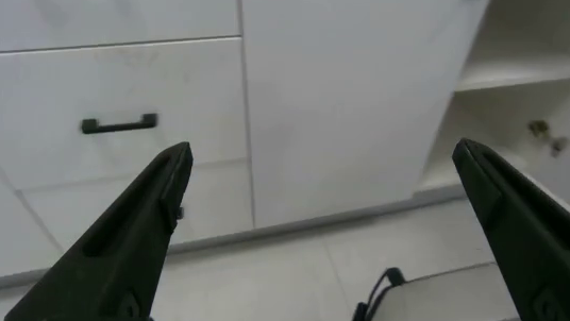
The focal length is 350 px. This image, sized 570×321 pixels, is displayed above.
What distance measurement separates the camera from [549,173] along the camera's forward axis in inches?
34.01

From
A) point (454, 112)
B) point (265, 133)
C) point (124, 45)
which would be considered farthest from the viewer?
point (454, 112)

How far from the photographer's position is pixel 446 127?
100.4cm

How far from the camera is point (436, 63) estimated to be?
0.60 metres

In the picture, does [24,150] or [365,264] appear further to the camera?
[365,264]

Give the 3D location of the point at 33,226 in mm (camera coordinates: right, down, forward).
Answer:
(-426, 114, 608)

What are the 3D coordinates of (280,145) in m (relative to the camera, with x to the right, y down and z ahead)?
(-0.008, -0.027, 0.627)

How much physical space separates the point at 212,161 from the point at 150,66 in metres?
0.19

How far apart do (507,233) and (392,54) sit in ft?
1.71

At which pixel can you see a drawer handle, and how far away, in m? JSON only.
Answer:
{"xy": [119, 124], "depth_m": 0.507}

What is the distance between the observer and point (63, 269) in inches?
2.95

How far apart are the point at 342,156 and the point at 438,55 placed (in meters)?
0.25

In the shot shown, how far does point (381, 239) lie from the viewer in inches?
34.41

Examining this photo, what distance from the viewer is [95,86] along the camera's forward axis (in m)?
0.48

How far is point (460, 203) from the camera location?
3.163 feet

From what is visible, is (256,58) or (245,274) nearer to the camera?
(256,58)

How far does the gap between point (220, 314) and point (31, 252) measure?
1.209 feet

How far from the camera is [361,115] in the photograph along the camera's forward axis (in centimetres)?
62.9
